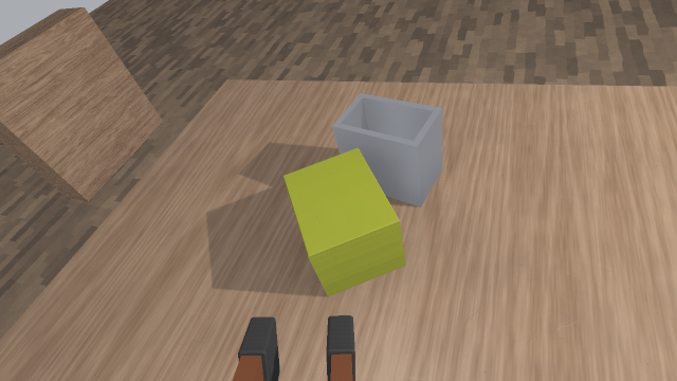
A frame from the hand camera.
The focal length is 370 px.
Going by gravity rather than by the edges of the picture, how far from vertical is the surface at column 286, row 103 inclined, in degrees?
90 deg
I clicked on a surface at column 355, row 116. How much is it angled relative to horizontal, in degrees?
89 deg
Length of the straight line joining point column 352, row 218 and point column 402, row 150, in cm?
8.5 cm
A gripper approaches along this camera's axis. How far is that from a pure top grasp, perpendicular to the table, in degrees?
43 deg
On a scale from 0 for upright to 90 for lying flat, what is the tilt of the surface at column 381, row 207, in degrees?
90 deg
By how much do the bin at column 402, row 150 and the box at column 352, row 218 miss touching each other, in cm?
0.6 cm
